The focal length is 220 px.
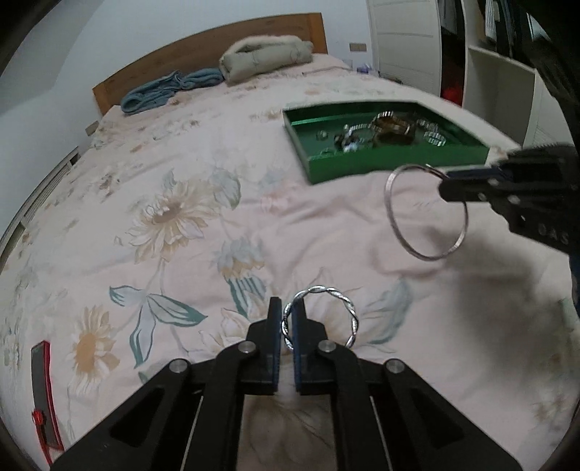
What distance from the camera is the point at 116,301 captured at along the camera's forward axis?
6.53 inches

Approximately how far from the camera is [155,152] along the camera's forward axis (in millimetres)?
429

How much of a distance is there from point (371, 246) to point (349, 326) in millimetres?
71

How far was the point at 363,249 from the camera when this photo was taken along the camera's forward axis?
17.3 centimetres

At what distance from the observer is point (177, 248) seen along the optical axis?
20.0 centimetres

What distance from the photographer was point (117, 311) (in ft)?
0.52

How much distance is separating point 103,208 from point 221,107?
1.658 ft

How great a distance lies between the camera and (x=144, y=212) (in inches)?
10.06

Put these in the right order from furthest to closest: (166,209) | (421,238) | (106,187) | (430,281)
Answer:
1. (106,187)
2. (166,209)
3. (421,238)
4. (430,281)

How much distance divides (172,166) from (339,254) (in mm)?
326

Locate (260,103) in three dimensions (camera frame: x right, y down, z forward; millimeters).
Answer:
(-76, -400, 539)

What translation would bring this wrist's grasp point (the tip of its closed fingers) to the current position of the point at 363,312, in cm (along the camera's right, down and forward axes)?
(5.1, 1.1, 0.7)

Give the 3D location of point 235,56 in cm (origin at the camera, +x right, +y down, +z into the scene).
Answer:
(-29.1, -106.1, 90.0)

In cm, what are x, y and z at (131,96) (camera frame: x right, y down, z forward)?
(-95.8, -90.7, 88.4)

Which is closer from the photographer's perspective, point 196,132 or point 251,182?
point 251,182

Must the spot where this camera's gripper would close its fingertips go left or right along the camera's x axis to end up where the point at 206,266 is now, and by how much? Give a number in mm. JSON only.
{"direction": "left", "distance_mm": 69}

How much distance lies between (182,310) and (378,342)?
0.471 ft

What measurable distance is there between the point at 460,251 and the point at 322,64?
133.8 cm

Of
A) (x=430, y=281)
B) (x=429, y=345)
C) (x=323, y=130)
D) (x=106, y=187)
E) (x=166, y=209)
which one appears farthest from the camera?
(x=106, y=187)

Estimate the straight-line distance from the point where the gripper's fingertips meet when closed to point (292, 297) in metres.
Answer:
0.02

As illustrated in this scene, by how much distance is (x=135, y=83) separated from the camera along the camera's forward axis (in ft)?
3.40

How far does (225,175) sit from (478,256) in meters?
0.30

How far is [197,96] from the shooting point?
96.8cm

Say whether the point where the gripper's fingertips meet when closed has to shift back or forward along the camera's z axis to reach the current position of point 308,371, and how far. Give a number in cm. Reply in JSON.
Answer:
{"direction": "back", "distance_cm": 6.3}

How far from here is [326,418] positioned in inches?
3.79

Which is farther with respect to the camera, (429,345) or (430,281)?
(430,281)

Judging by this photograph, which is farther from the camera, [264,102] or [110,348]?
[264,102]
